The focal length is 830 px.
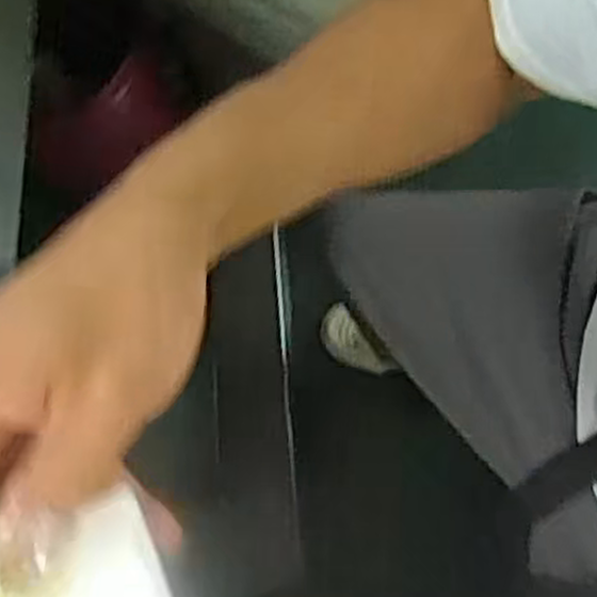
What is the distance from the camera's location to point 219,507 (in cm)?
125.7

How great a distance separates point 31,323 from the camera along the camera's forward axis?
11.11 inches

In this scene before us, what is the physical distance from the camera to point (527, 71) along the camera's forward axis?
1.338 feet

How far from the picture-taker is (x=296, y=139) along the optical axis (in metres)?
0.346

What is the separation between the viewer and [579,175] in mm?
719

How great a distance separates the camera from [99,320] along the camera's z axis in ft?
0.952

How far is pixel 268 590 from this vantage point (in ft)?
4.131

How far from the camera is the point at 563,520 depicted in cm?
64.7
